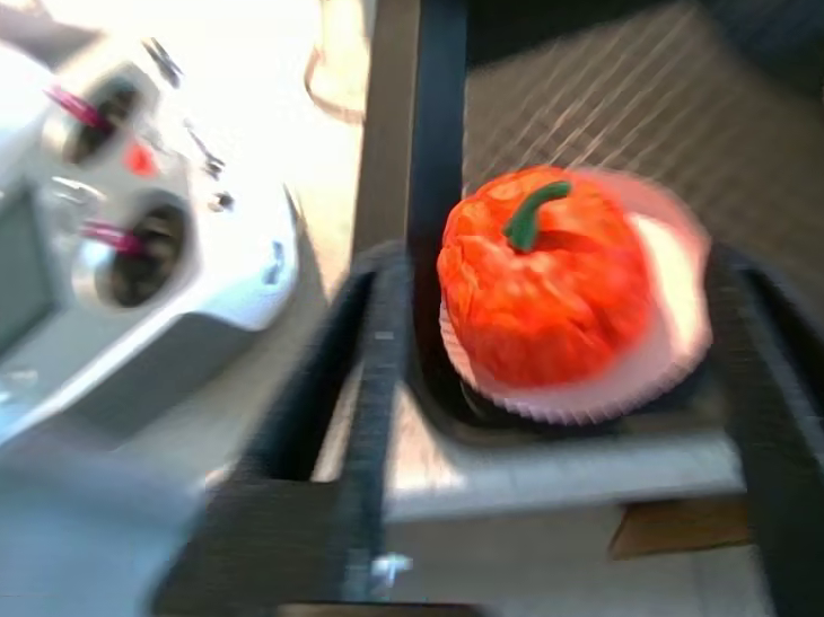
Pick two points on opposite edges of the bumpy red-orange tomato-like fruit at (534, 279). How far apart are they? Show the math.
True span ≈ 6.5 cm
Edges: (446, 304), (643, 249)
Span in the image = sqrt((643 - 446)^2 + (304 - 249)^2) = 205 px
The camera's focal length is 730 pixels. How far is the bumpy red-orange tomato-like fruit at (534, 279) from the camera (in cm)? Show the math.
Depth = focal length * true span / span in the image = 730 * 6.5 / 205 = 23.1 cm
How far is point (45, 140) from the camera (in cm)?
33.7
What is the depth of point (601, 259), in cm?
22.0
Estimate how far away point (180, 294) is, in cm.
26.5
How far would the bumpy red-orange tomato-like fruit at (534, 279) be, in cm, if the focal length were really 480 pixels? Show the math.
Depth = focal length * true span / span in the image = 480 * 6.5 / 205 = 15.2 cm
